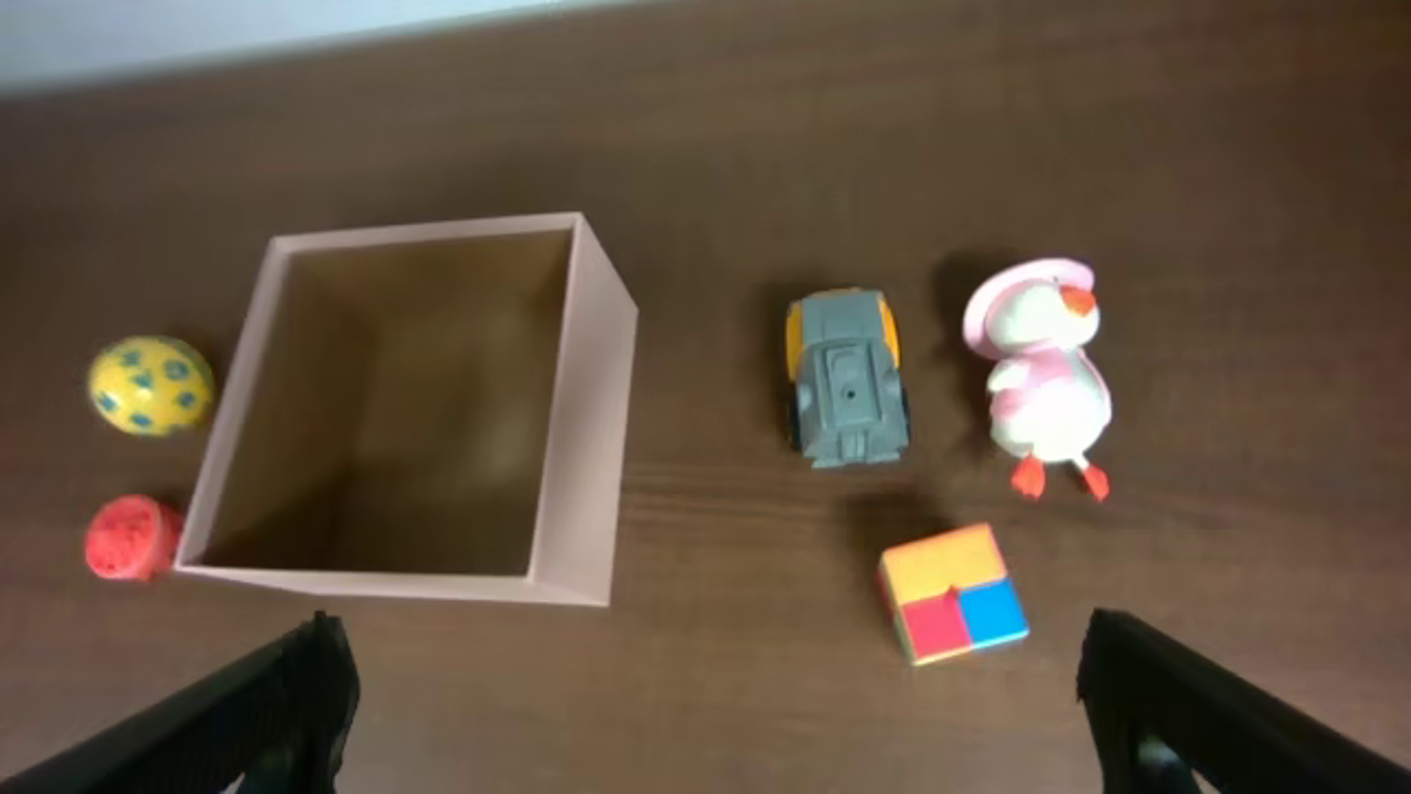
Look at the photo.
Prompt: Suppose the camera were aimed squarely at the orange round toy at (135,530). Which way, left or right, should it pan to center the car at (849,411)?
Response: right

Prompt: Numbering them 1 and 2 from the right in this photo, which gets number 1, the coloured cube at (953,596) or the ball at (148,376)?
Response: the coloured cube

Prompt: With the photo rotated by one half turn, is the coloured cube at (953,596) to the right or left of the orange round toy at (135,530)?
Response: left

